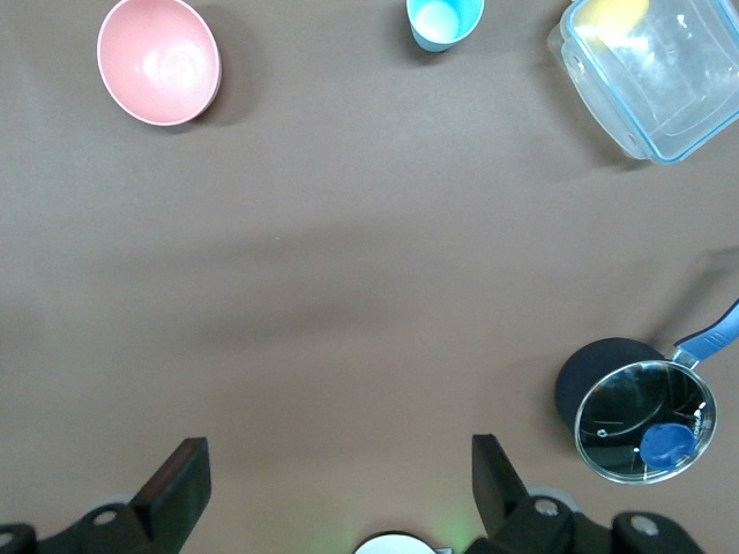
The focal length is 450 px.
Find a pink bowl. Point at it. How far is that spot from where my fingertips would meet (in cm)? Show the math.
Where the fingertips would meet: pixel (342, 441), depth ≈ 16.4 cm
Pink bowl: pixel (157, 51), depth ≈ 52.1 cm
Forward = object depth − fingertip depth = 52.1 − 16.4 = 35.7 cm
Right of the fingertips ≈ -24.2 cm
Down from the fingertips ≈ -32.8 cm
Distance = √(forward² + right² + down²) = √(35.7² + (-24.2)² + (-32.8)²) = 54.2 cm
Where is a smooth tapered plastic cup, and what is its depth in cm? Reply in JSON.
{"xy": [440, 22], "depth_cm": 51.4}
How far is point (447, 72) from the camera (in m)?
0.531
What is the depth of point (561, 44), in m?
0.500
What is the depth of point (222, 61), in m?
0.538
